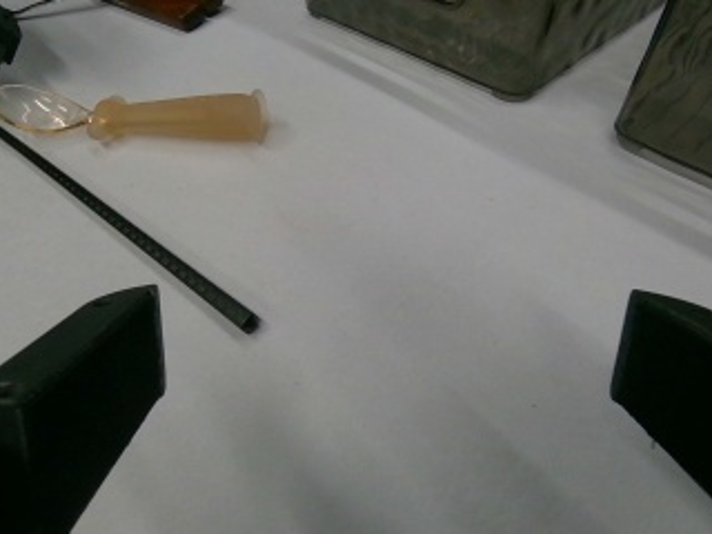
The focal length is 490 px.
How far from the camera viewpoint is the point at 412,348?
0.14m

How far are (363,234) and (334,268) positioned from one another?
17 millimetres

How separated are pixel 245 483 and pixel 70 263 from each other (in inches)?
4.20

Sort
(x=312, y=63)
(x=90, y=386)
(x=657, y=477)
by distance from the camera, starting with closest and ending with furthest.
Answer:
1. (x=90, y=386)
2. (x=657, y=477)
3. (x=312, y=63)

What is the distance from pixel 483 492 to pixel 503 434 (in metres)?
0.02

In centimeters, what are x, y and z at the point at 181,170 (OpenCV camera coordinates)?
(-7.3, -4.1, 19.9)

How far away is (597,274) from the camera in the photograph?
153 millimetres

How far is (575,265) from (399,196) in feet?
0.21

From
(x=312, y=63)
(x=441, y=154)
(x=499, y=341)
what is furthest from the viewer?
(x=312, y=63)

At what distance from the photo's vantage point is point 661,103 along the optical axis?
17.2 centimetres

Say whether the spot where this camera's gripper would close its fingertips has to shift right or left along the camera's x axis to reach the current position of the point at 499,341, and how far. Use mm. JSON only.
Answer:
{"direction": "right", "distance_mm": 37}

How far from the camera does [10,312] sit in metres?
0.16

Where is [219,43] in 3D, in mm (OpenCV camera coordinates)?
(-76, -125, 265)

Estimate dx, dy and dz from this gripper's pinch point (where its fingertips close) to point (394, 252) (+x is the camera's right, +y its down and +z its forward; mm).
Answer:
(9, -11, 52)

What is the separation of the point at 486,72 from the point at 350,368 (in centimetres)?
14.7

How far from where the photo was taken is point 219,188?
191 millimetres

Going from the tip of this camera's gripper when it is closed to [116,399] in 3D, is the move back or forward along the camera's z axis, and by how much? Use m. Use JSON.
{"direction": "back", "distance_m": 0.041}

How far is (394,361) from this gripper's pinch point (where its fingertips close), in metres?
0.04

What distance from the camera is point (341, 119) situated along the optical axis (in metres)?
0.21

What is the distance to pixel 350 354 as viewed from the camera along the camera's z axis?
0.14m

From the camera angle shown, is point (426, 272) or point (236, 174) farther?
point (236, 174)

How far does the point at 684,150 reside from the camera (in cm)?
17.6

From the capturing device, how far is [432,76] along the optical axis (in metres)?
0.23

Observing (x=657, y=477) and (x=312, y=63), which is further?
(x=312, y=63)

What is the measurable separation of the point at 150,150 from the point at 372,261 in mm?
118

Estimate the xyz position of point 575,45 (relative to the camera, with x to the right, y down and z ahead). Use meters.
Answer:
(0.095, -0.097, 0.213)

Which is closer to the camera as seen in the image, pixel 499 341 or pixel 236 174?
pixel 499 341
